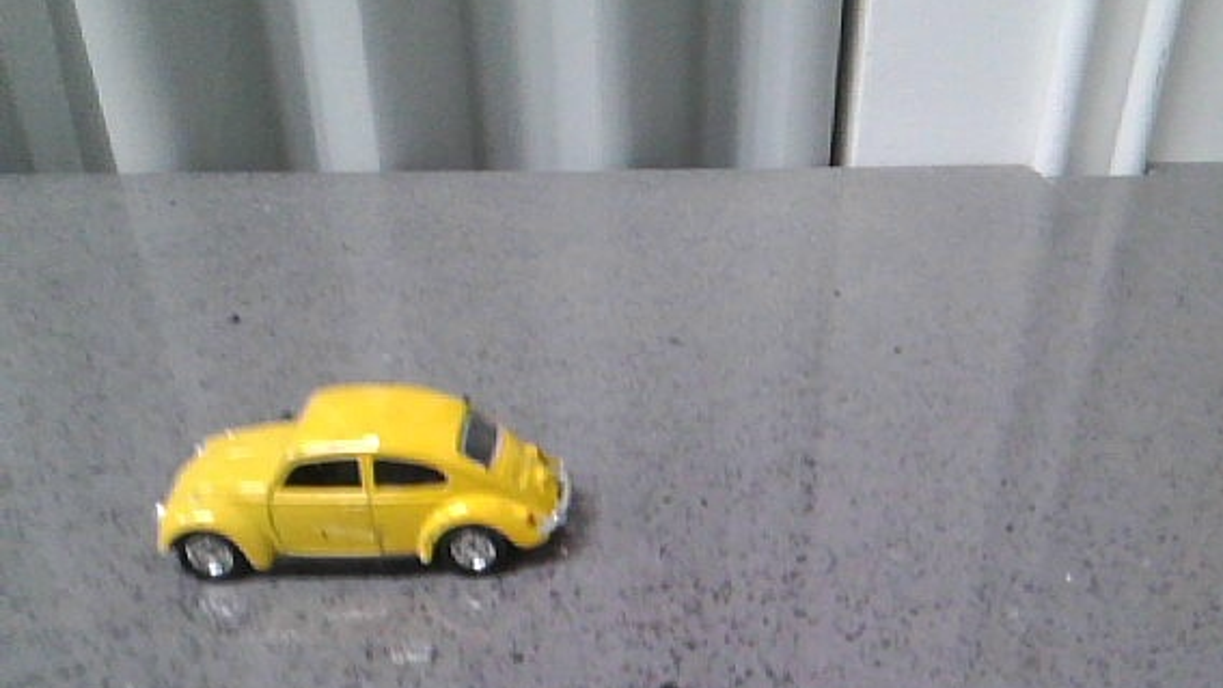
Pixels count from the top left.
What's the minimum gripper opening that fits around the yellow beetle? (Unit: centimetres)

4.8 cm

In the real world, how long is the yellow beetle? (Unit: centimetres)

10.6 cm

